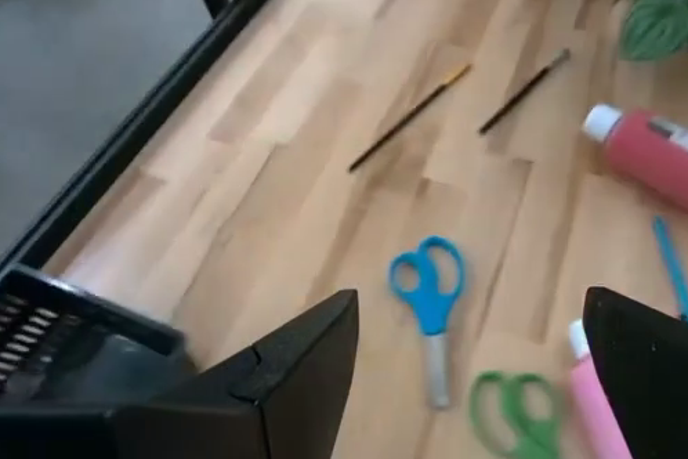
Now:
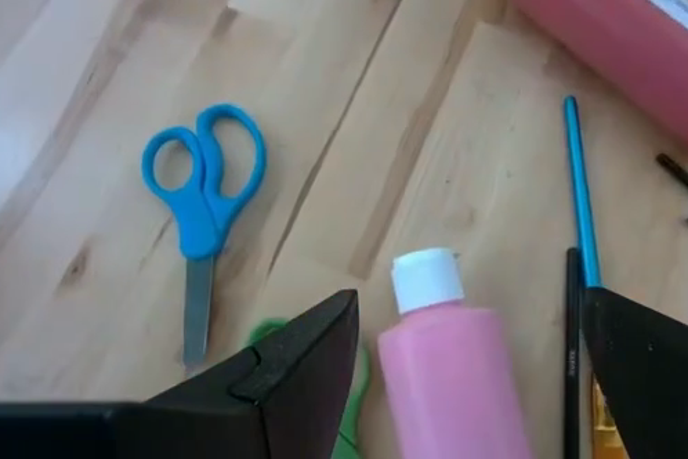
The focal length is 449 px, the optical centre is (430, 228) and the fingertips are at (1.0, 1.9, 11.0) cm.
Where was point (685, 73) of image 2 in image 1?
out of view
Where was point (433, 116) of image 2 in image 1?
[567, 237]
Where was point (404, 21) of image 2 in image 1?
[536, 178]
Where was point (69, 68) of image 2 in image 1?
[332, 222]
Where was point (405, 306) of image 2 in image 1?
[580, 353]
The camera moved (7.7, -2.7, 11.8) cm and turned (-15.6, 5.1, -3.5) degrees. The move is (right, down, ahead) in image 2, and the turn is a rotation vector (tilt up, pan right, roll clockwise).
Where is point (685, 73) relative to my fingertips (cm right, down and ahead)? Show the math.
In image 1: out of view, so can't triangulate
Estimated depth ~ 19.7 cm
Right of the camera = (x - centre x) * depth / focal length = (685 - 430) * 19.7 / 449 = 11.2 cm
Down from the camera = (y - centre y) * depth / focal length = (73 - 228) * 19.7 / 449 = -6.8 cm
Offset = (right, down, depth) - fingertips = (11.2, -6.8, 19.7) - (1.0, 1.9, 11.0) = (10.2, -8.7, 8.7) cm
Between the fingers? no
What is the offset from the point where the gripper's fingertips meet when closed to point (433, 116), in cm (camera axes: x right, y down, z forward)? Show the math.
In image 1: (567, 237)
Lens distortion: small
Without the rotation = (567, 237) rotated by (15.6, -5.1, 3.5) degrees = (530, 121)
Parallax in x = 530 - 433 = 97 px
Pixels from centre = 530 - 430 = 100 px
Depth = (focal length * move right - pixels from centre * move ahead) / parallax = (449 * 7.7 - 100 * 11.8) / 97 = (3457.3 - 1180) / 97 = 2277.3 / 97 = 23.5 cm
Right of the camera = (x - centre x) * depth / focal length = (433 - 430) * 23.5 / 449 = 0.2 cm
Down from the camera = (y - centre y) * depth / focal length = (116 - 228) * 23.5 / 449 = -5.9 cm
Offset = (right, down, depth) - fingertips = (0.2, -5.9, 23.5) - (1.0, 1.9, 11.0) = (-0.8, -7.8, 12.5) cm
Between the fingers? no
